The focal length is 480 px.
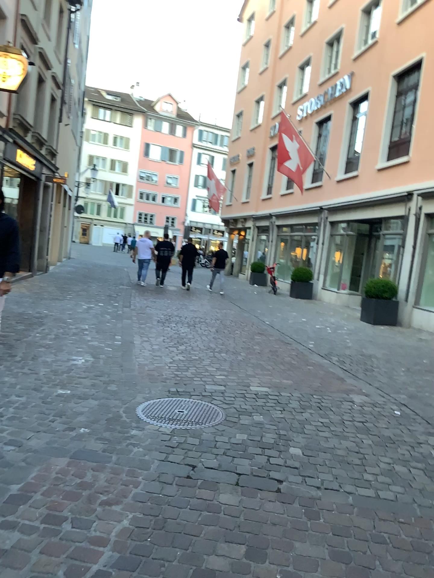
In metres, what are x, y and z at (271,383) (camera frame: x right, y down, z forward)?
(0.57, 1.04, 4.97)

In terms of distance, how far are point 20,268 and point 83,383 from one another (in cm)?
123

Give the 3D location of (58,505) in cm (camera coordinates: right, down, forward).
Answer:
(-77, 109, 235)

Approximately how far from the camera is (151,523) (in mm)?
2283

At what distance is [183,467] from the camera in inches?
115

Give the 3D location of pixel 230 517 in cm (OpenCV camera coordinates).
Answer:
(7, 117, 241)

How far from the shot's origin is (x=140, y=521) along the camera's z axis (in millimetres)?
2293

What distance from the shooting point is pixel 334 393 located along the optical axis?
484cm

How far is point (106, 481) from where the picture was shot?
2.65 meters

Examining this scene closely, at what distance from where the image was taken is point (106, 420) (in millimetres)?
3570

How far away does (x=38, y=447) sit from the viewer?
301 centimetres

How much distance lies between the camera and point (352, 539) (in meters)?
2.33

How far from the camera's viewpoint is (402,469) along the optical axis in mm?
3244

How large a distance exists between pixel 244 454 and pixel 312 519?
79 cm
